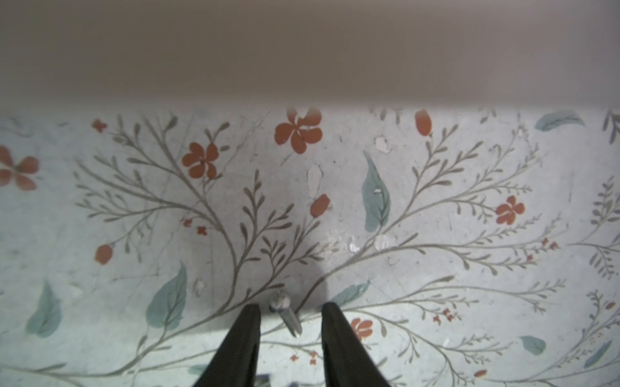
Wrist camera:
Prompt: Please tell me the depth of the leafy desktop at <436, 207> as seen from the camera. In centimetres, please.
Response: 9.6

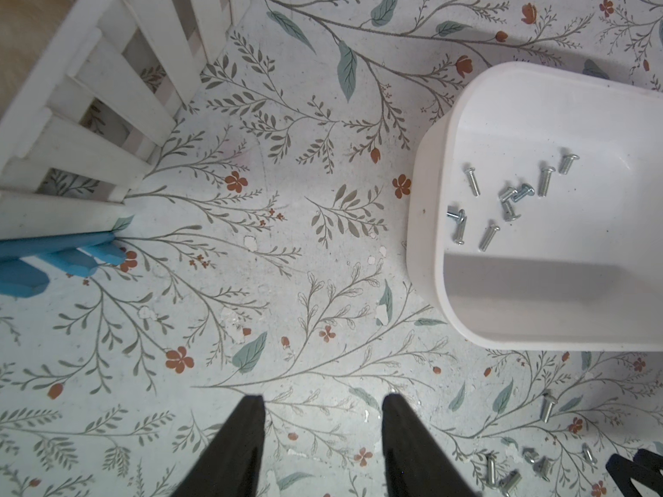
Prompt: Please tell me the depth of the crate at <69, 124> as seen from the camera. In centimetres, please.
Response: 10.8

